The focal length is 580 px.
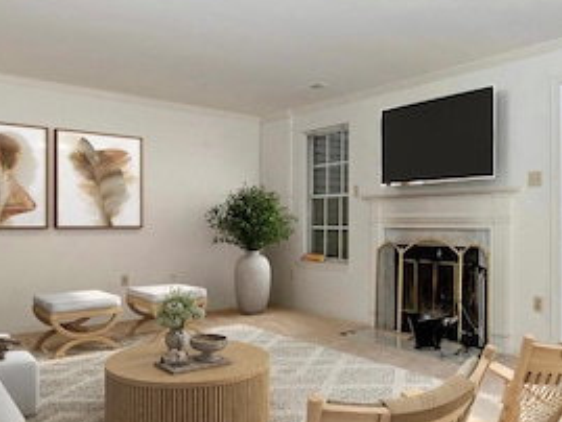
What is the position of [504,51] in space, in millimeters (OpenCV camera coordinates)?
(1905, -1357, 4682)

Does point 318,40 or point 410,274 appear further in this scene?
point 410,274

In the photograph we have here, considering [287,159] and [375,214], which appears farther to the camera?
[287,159]

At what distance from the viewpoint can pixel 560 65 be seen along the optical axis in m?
4.35

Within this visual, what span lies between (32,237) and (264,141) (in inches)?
119

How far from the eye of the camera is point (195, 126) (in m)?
7.56

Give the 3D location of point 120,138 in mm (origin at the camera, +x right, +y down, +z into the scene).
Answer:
(-1714, -802, 6999)

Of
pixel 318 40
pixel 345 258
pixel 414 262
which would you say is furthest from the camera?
pixel 345 258

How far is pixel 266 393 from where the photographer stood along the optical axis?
10.5ft

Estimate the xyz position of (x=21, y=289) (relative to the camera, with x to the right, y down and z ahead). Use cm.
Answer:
(-252, 80, 648)

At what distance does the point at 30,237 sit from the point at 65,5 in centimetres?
301

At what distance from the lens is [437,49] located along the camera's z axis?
15.6 ft

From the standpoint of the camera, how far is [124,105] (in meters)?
7.05

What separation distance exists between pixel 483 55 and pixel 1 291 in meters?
5.18

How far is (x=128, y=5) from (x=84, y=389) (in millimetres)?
2559

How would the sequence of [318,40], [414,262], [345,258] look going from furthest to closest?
1. [345,258]
2. [414,262]
3. [318,40]

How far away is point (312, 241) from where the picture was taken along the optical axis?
7.40 m

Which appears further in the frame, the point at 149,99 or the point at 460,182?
the point at 149,99

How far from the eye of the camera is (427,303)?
219 inches

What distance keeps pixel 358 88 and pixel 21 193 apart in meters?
3.57

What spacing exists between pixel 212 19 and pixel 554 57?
2676 mm

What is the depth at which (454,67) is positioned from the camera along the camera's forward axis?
5.22 m

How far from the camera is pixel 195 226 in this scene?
7.53m
